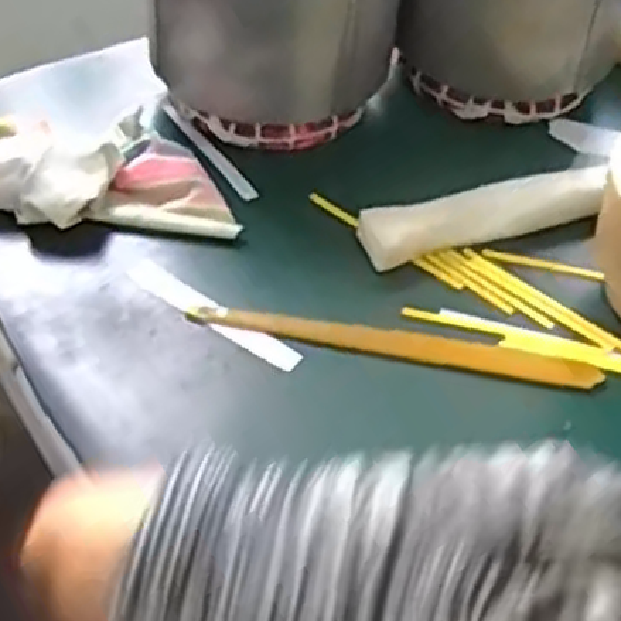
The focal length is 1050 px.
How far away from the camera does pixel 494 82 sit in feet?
2.145

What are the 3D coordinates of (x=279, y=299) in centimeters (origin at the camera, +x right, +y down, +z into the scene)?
(-1.7, -0.7, 58.6)

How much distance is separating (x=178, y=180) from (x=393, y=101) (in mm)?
171

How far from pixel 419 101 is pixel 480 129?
4.4cm

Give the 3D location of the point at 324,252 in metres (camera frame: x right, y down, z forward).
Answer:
(0.008, -0.034, 0.598)

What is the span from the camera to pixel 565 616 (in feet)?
0.701

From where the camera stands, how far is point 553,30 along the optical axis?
2.047 ft

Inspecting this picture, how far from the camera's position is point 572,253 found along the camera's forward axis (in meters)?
0.606

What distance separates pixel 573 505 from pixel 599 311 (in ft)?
1.269

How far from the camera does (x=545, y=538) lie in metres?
0.221

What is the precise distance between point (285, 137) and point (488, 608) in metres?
0.454

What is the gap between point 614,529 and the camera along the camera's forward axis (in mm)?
224

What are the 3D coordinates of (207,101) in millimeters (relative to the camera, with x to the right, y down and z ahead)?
(-66, -135, 663)

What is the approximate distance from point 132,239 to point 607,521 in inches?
16.28

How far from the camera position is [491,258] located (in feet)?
1.957

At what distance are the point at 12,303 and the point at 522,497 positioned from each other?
0.387 metres

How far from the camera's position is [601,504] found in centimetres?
22.6

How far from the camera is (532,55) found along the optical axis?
637 mm
